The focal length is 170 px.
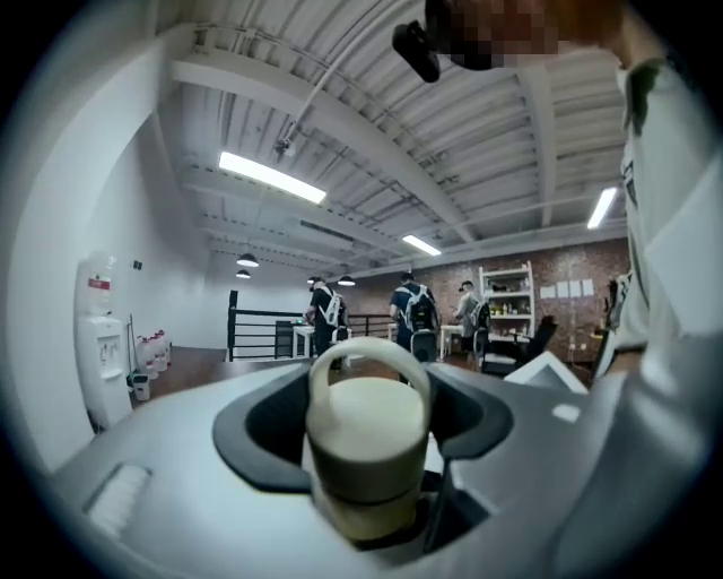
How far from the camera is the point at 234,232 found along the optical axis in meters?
3.468

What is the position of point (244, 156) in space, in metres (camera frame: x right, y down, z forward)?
(-1.089, -1.180, 1.162)

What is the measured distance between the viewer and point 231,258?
4.935m

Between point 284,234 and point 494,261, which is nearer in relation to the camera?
point 494,261

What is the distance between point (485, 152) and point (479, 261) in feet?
8.700

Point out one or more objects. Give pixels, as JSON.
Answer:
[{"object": "loop handle", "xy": [371, 352]}]

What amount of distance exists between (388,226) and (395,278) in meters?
1.964

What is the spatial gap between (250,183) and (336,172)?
1419mm

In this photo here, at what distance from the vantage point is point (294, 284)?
227.96 inches

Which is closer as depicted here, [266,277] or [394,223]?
[394,223]

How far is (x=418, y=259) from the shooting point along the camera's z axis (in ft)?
15.422

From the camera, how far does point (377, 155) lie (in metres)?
1.434

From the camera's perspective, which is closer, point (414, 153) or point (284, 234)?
point (414, 153)

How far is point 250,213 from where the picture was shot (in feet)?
10.207

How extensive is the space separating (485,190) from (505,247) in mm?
1672

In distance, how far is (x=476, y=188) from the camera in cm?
212.3

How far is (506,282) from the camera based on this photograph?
2956 millimetres

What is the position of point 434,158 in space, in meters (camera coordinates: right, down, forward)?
(0.889, -1.562, 1.745)
